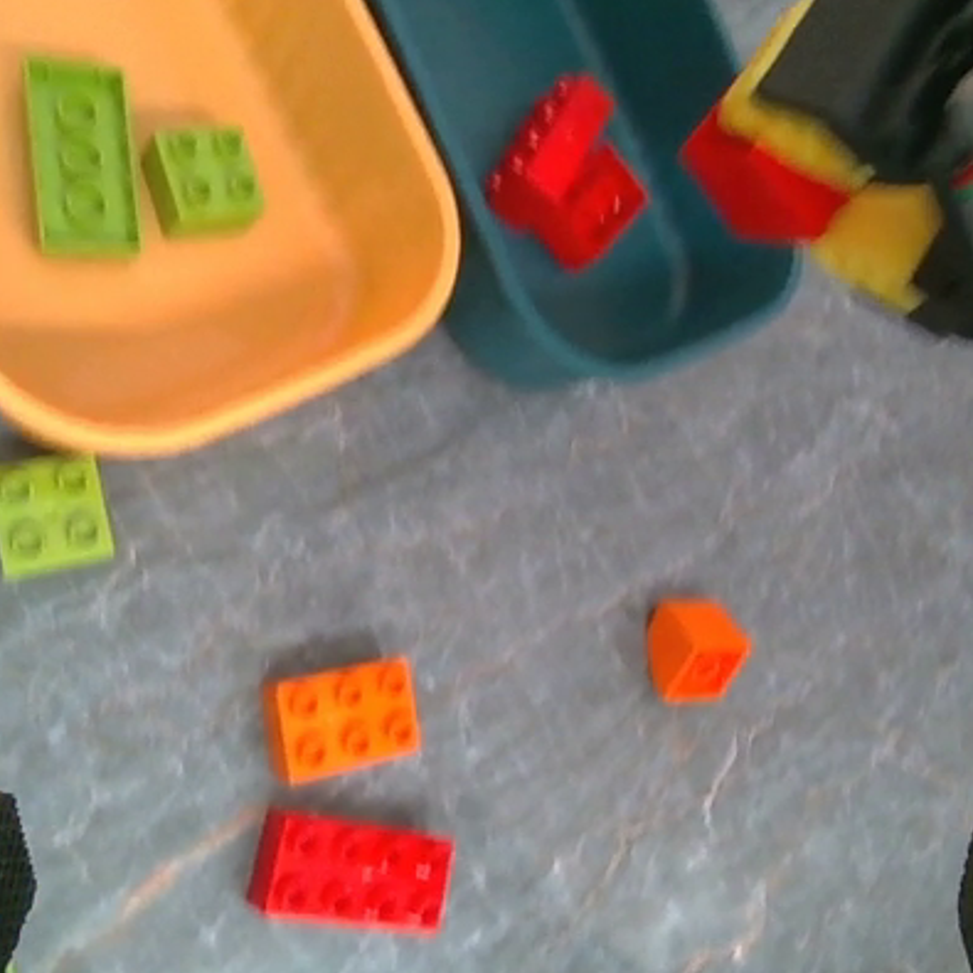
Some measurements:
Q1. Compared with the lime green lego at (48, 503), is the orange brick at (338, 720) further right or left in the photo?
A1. Right

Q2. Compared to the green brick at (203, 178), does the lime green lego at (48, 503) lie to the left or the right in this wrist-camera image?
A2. Left

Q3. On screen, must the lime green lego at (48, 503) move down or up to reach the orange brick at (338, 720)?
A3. Down

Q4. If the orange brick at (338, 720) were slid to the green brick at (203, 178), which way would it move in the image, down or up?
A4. Up

